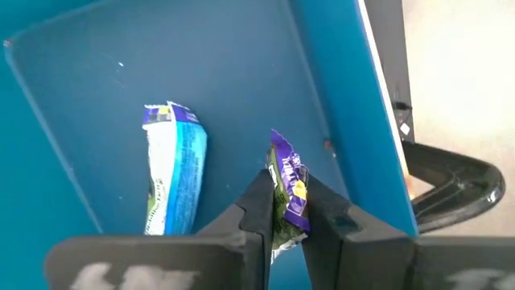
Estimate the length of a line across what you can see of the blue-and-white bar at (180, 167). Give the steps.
True size ~ 3.1 cm
Endpoints: (149, 168), (203, 167)
Size in the image = sqrt((203 - 149)**2 + (168 - 167)**2) = 54 px
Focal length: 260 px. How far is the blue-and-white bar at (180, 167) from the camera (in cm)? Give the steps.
Depth = focal length * true size / size in the image = 260 * 3.1 / 54 = 14.9 cm
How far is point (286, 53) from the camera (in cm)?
15.8
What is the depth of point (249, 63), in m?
0.158
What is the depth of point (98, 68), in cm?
15.6
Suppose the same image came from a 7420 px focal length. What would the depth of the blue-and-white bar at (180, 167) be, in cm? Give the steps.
Depth = focal length * true size / size in the image = 7420 * 3.1 / 54 = 426.0 cm
